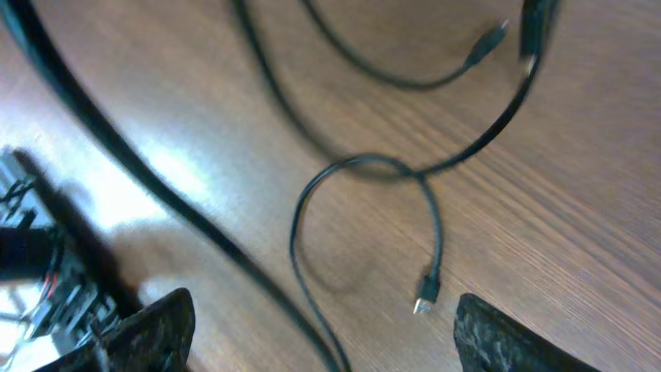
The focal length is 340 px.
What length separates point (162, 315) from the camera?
0.076m

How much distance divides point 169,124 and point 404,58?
0.285 m

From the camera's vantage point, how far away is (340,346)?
0.970 ft

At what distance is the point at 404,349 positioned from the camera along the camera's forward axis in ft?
0.911

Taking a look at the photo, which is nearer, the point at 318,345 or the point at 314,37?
the point at 318,345

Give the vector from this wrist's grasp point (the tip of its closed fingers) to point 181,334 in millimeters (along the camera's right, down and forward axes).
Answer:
(-38, 4, -8)

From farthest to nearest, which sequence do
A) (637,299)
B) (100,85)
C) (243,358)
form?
(100,85) → (243,358) → (637,299)

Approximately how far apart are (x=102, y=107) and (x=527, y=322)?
0.547 metres

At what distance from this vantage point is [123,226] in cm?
40.6

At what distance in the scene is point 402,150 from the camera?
1.012ft

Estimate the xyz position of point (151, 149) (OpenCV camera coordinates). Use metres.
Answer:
(-0.218, -0.044, 0.413)

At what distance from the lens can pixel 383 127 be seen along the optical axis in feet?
1.044

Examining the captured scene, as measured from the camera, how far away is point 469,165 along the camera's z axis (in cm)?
28.7

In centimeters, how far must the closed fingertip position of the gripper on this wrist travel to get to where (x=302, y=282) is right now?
23.1

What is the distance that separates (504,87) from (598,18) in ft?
0.293

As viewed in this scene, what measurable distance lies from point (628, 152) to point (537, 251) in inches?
3.93

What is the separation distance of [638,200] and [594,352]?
0.375 feet

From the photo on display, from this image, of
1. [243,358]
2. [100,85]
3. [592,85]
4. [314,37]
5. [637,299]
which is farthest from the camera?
[100,85]

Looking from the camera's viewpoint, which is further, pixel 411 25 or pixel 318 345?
pixel 411 25

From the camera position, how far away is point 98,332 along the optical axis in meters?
0.354

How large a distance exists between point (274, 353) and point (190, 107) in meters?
0.291

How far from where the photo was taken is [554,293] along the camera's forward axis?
0.820ft

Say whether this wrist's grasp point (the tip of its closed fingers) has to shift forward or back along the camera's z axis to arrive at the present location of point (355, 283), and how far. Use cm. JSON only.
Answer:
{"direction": "forward", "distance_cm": 20.6}

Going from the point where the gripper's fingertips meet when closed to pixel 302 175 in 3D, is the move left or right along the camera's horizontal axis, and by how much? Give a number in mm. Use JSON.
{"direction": "left", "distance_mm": 25}

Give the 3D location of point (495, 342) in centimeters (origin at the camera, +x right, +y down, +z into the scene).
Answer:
(3.7, 3.5, 7.4)

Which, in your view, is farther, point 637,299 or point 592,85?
point 592,85

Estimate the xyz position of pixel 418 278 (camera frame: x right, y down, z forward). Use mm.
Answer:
(77, 79, 284)
